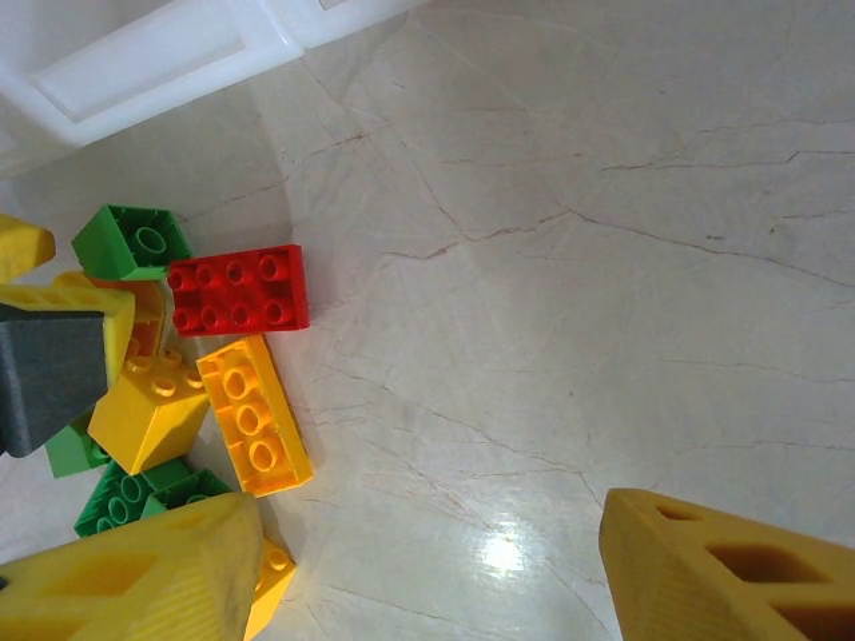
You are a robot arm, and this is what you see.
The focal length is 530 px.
Input: If the flat red brick at <238, 289> were knocked straight sideways toward the farther of the photo's left and right edges, which edge would it head for, left or right?
a: right
b: left
Output: a
Input: Sorting the image centre and the orange brick at <255, 418> by x descending, which comes first, the object or the centre?
a: the centre
b: the object
Output: a
